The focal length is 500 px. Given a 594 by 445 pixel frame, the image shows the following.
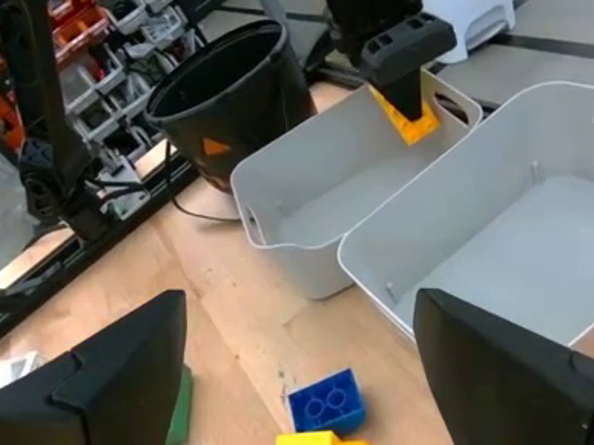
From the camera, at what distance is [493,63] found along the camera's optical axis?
2008mm

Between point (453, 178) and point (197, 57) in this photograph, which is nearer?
point (453, 178)

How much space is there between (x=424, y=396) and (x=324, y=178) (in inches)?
9.37

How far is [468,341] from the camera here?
0.085m

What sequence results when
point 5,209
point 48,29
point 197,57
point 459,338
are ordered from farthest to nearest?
point 5,209
point 197,57
point 48,29
point 459,338

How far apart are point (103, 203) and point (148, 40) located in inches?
67.22

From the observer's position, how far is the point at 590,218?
0.357 meters

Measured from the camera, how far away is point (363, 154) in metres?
0.495

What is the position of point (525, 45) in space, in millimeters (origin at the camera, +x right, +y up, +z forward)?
(877, 686, 2002)

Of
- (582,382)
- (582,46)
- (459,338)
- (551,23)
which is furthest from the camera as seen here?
(551,23)

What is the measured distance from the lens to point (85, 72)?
78.94 inches

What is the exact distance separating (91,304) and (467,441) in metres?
0.559

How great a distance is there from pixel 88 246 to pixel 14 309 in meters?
0.123

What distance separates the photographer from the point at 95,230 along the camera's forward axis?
2.062 feet

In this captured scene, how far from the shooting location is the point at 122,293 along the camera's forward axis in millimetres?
555

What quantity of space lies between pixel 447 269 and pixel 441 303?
0.295 m

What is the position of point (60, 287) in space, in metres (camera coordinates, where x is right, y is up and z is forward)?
(-0.312, -0.086, 0.626)

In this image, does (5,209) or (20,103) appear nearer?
(20,103)

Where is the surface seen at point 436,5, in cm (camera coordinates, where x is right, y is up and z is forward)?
(52.4, 82.6, 194.0)

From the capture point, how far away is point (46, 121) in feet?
1.682

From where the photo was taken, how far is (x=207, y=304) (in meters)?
0.477

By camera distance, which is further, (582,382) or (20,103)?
(20,103)

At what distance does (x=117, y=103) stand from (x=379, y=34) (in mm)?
1966
